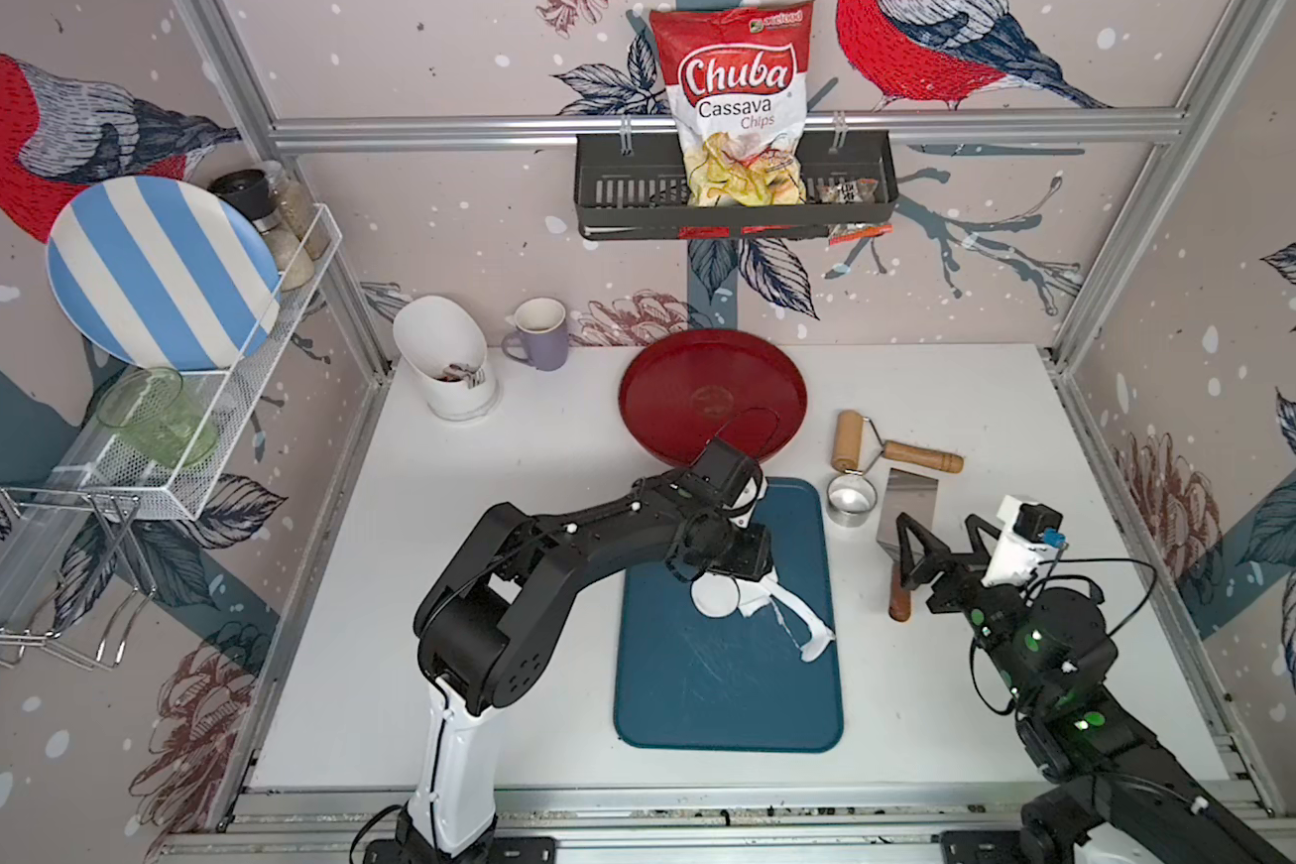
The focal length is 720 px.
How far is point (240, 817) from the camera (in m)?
0.819
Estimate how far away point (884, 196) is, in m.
0.934
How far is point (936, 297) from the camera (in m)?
1.229
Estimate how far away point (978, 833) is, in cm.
76.7
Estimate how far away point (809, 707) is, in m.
0.862
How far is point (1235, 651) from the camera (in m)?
0.913
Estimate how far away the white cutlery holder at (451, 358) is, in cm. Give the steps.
True span ≈ 21.0 cm
Opposite edges: (420, 296), (482, 421)
Span in the image = √((482 − 420)² + (421 − 296)²) = 140 px
Distance from the camera = focal length × true span ÷ span in the image = 720 × 21.0 ÷ 140 = 108.0 cm
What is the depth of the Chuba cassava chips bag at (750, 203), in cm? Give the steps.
True span ≈ 14.3 cm
Opposite edges: (692, 206), (807, 200)
Span in the image = √((807 − 692)² + (206 − 200)²) = 115 px
Distance from the camera = focal length × true span ÷ span in the image = 720 × 14.3 ÷ 115 = 89.5 cm
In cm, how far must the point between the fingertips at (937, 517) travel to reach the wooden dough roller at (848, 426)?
33.4
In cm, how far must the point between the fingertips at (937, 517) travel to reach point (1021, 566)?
12.0
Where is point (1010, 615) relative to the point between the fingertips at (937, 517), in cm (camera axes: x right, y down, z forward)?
3.0, 7.8, -11.2
